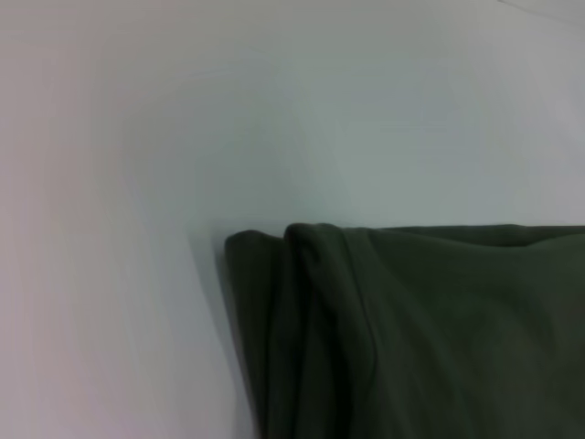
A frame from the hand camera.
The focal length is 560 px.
- Which one is less deep in the scene, pixel 386,120 or pixel 93,187?
[a] pixel 93,187
[b] pixel 386,120
- a
- Which one is less deep in the scene, pixel 476,107 or pixel 393,155?
[a] pixel 393,155
[b] pixel 476,107
- a
- Which one is less deep in the scene, pixel 437,279 or pixel 38,111?
[a] pixel 437,279
[b] pixel 38,111
- b
- From the camera, how far is pixel 276,58?
[a] 30.9 cm
[b] 21.2 cm
- a
